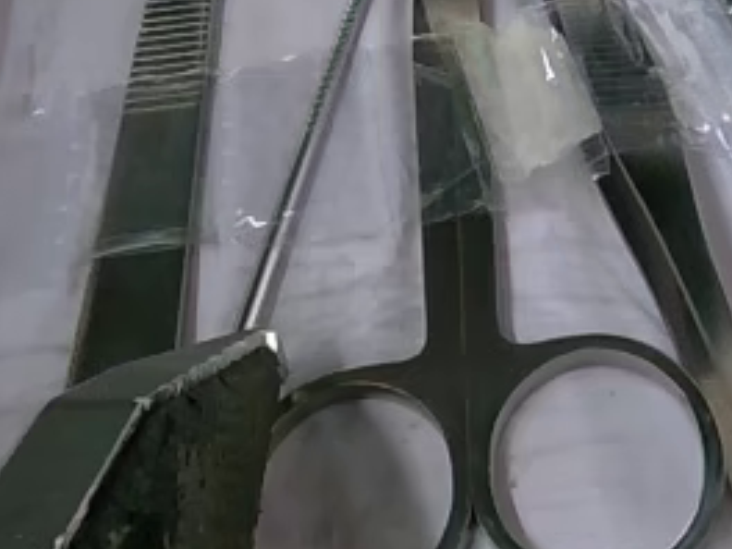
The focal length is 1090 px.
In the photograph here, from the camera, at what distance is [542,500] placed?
0.318 feet

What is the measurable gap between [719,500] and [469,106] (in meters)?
0.060

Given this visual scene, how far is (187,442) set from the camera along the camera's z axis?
0.263 feet

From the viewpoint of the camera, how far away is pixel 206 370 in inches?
3.39

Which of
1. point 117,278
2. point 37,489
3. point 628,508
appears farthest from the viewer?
point 117,278

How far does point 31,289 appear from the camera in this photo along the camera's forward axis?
121mm

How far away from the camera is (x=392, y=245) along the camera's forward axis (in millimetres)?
120

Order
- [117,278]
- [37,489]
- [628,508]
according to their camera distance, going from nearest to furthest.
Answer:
[37,489] < [628,508] < [117,278]

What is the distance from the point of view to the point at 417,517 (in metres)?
0.098

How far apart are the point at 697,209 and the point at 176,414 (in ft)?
0.210

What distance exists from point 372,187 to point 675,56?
4.4 cm

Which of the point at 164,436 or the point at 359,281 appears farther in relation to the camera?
the point at 359,281

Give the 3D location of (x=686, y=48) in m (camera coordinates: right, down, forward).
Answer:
(0.041, -0.029, 0.137)

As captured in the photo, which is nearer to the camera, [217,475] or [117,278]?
[217,475]

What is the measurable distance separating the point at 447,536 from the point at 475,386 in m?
0.016

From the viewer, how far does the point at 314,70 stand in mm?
142

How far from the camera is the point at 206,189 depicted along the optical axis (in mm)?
129

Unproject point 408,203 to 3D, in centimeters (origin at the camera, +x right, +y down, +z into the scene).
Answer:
(0.5, -0.8, 12.4)

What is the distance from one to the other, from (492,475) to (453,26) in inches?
2.69

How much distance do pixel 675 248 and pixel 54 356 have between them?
6.5 cm

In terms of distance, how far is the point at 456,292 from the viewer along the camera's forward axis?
0.114m

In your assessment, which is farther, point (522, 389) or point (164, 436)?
point (522, 389)

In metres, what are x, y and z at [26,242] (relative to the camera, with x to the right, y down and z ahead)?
(-0.036, -0.003, 0.126)
